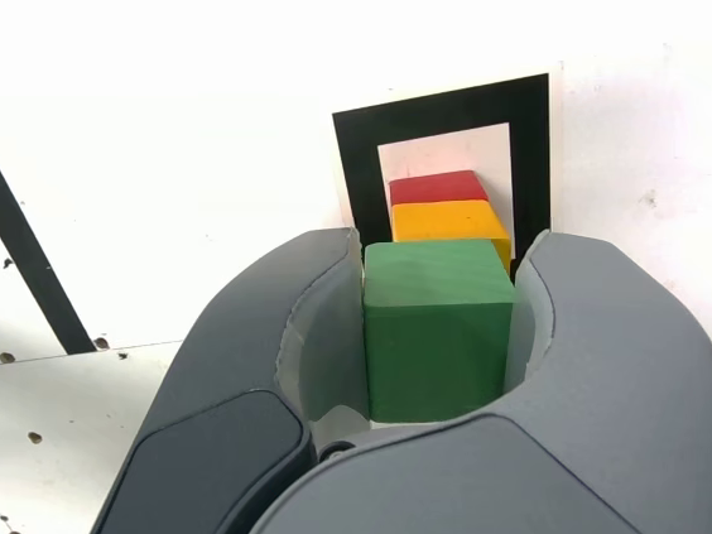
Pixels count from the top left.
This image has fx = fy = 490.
Of the two, the point at x=14, y=476 and the point at x=162, y=115, the farther is the point at x=14, y=476.
The camera is separated from the point at x=703, y=61 by 21.2cm.
The z-distance from the camera to the point at x=173, y=153 is 24.0cm.
The point at x=524, y=118 sits 22.5cm from the camera.
Relative to the camera, the point at x=513, y=136 sits at a depth of 22.9cm.
